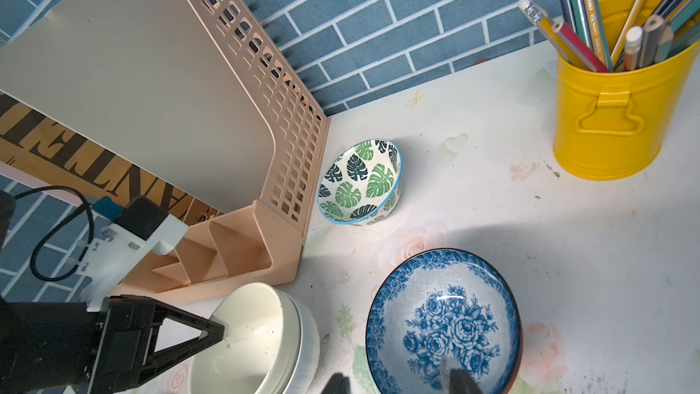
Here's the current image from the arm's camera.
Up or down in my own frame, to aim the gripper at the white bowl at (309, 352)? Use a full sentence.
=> In the gripper's frame, pointing straight at the white bowl at (309, 352) requires the gripper to move down.
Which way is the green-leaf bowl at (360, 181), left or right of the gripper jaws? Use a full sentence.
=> The lateral correction needed for the green-leaf bowl at (360, 181) is to the left.
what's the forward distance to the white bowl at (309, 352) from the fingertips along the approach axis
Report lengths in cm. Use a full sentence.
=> Along the gripper's pointing direction, the white bowl at (309, 352) lies ahead of the fingertips by 12.5 centimeters.
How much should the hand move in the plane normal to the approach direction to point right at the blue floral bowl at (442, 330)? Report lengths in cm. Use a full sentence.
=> In gripper coordinates, pointing the fingers straight at the blue floral bowl at (442, 330) calls for a shift of 4.4 centimeters right and 10.5 centimeters down.
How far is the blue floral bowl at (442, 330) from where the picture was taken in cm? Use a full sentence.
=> From the viewpoint of this photo, the blue floral bowl at (442, 330) is 25.0 centimeters away.
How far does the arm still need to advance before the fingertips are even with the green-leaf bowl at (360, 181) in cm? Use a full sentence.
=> The remaining forward travel before the fingers are even with the green-leaf bowl at (360, 181) is 33.1 centimeters.
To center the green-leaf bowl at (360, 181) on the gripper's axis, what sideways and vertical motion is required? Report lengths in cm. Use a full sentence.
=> To center the green-leaf bowl at (360, 181) on the tool axis, the gripper moves 4.8 centimeters left and 4.7 centimeters down.
